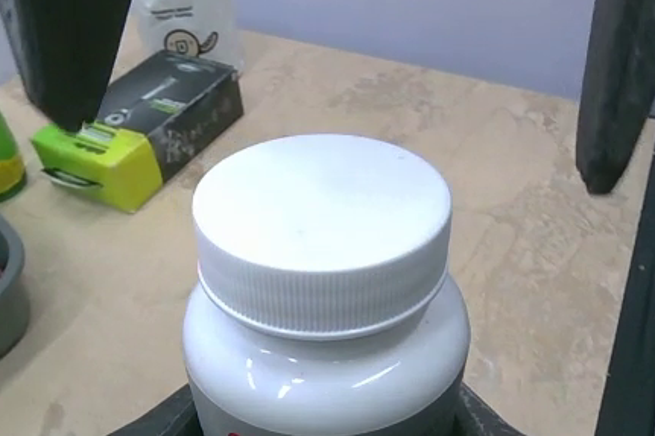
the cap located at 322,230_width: 1.3 in
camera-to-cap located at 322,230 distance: 3.1 in
